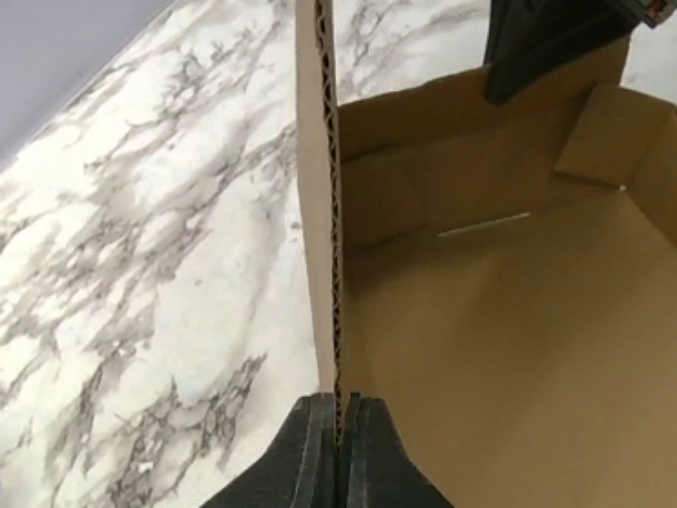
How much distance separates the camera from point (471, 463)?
0.309 metres

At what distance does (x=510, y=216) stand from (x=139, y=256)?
0.255 metres

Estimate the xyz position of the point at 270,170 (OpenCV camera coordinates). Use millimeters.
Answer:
(-49, -60, 537)

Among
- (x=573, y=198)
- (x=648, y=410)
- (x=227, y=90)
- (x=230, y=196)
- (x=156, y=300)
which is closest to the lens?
(x=648, y=410)

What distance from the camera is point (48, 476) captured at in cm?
40.5

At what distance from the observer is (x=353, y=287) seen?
1.359 feet

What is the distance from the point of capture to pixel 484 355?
35.8cm

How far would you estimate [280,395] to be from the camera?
15.92 inches

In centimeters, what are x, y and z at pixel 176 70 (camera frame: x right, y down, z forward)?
(-14.2, -16.0, 65.6)

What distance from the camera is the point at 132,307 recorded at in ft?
1.567

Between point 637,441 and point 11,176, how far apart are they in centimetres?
52.4

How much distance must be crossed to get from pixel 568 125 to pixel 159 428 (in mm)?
297

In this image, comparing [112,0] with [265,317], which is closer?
[265,317]

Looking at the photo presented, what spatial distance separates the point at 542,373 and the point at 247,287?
0.204 m

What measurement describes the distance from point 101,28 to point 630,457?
59.8cm

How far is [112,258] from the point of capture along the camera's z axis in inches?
20.23

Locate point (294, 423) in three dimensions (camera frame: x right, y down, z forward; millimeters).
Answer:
(-8, 30, 125)

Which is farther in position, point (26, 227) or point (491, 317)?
point (26, 227)

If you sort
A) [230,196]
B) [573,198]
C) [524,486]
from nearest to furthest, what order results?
[524,486], [573,198], [230,196]

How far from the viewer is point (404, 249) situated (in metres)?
0.433

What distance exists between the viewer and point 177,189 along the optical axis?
547 mm

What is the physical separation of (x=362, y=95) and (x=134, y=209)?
0.637 feet

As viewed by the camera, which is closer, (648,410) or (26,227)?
(648,410)
